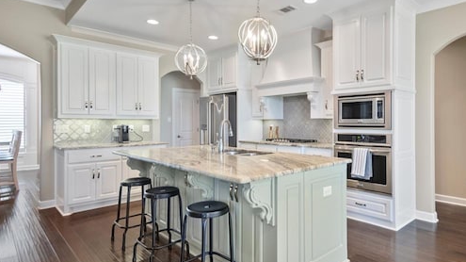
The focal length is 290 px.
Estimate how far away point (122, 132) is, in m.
4.88
